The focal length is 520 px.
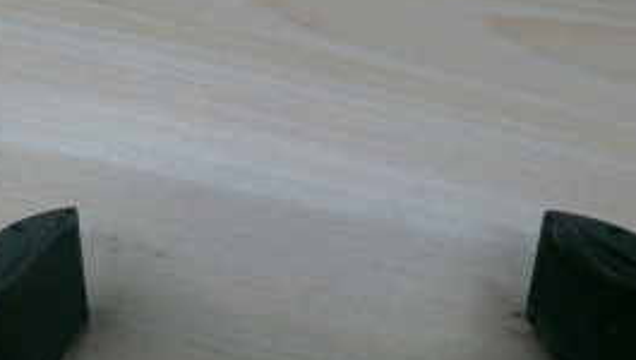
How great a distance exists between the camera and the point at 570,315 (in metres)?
0.081

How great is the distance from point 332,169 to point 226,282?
0.117 ft

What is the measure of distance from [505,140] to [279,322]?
0.070m

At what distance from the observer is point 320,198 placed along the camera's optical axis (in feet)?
0.383

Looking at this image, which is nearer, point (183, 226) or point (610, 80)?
point (183, 226)

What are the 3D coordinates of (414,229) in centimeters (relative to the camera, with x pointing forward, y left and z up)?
(11.5, -2.0, -1.1)

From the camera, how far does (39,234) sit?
0.071 m

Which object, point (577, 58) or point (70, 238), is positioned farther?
point (577, 58)

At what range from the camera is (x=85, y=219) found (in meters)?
0.108

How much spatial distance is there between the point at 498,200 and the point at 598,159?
28 mm

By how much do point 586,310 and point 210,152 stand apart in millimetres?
80

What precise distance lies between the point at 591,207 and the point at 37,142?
0.418 feet

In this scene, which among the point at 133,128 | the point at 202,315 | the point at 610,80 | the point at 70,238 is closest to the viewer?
the point at 70,238

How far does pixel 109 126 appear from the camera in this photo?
12.1 centimetres

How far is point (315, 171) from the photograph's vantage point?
4.72 inches

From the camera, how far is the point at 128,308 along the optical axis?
100mm

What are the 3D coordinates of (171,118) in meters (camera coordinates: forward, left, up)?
(0.123, 0.035, 0.015)

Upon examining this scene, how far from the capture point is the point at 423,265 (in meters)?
0.111

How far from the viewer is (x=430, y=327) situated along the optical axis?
0.104 meters

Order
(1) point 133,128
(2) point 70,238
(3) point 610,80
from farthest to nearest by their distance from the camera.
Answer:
(3) point 610,80
(1) point 133,128
(2) point 70,238

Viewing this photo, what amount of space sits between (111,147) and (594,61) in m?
0.125

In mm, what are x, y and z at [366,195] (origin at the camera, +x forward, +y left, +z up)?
(118, -10, -4)

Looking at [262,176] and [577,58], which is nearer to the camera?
[262,176]
